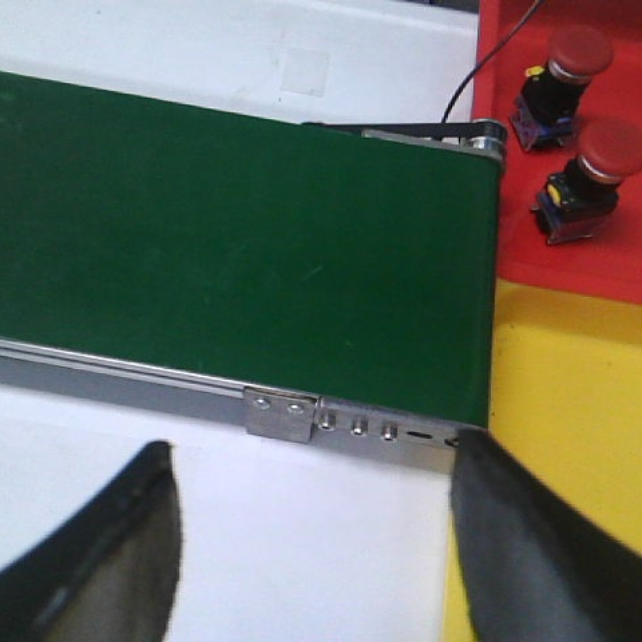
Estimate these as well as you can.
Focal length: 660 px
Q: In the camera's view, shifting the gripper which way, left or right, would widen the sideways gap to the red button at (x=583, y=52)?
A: left
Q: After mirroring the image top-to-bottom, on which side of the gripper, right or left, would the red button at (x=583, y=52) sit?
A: right
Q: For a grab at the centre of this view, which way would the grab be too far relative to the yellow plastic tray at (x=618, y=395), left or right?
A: left
